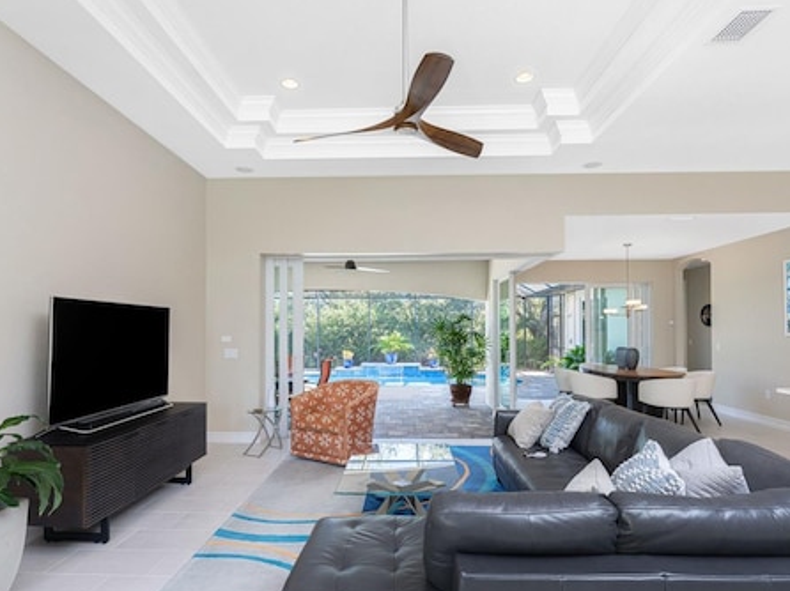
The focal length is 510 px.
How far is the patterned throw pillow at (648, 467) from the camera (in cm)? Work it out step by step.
Opposite edges: (611, 481), (684, 482)
True size ~ 31.8 cm
Apparent size = sqrt((684 - 611)**2 + (482 - 481)**2) = 73 px
Distance = focal length * true size / apparent size = 510 * 31.8 / 73 = 222.2 cm
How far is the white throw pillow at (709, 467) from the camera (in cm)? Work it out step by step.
Opposite edges: (672, 467), (741, 467)
True size ~ 29.7 cm
Apparent size = 741 - 672 = 69 px
Distance = focal length * true size / apparent size = 510 * 29.7 / 69 = 219.5 cm
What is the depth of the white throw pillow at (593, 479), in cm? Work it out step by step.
Opposite edges: (564, 488), (615, 488)
True size ~ 22.2 cm
Apparent size = 615 - 564 = 51 px
Distance = focal length * true size / apparent size = 510 * 22.2 / 51 = 222.0 cm
